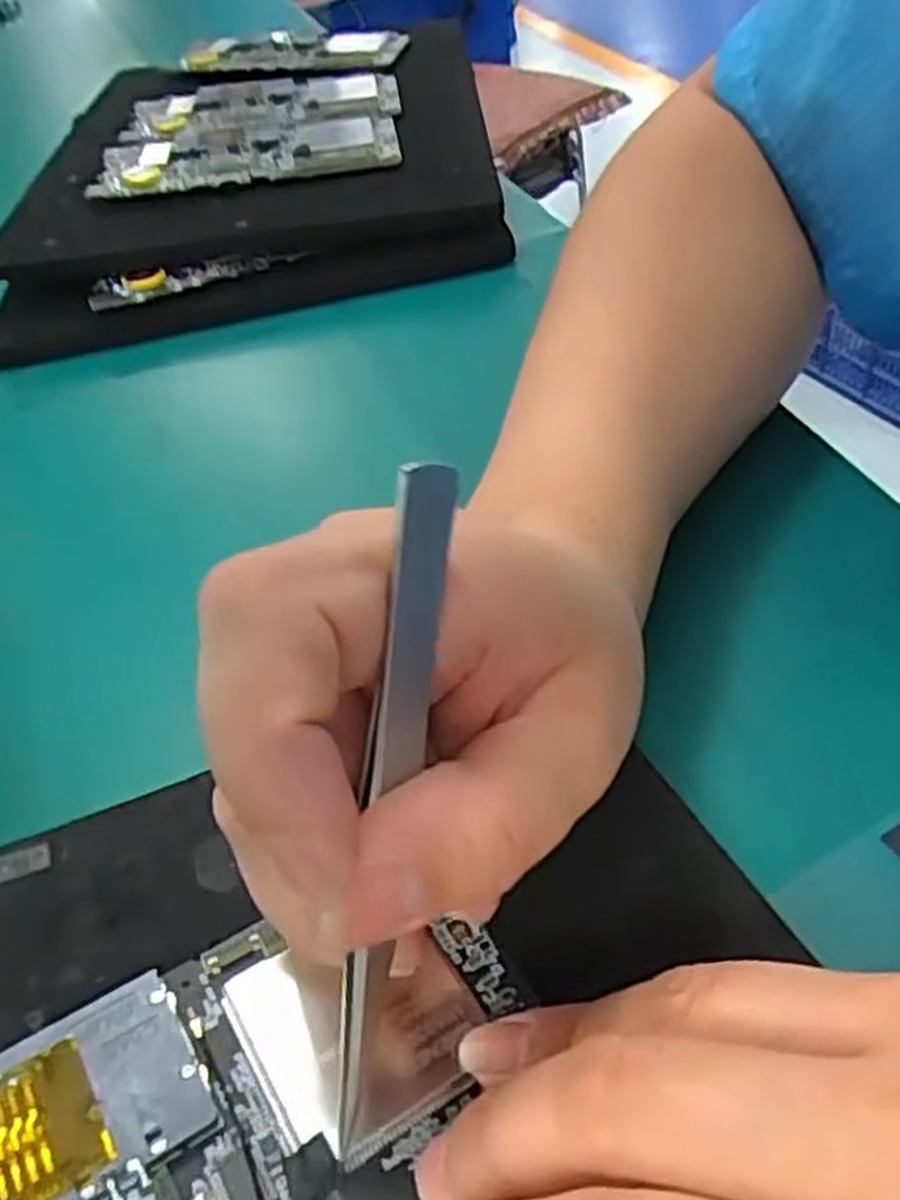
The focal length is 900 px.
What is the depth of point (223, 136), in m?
0.486
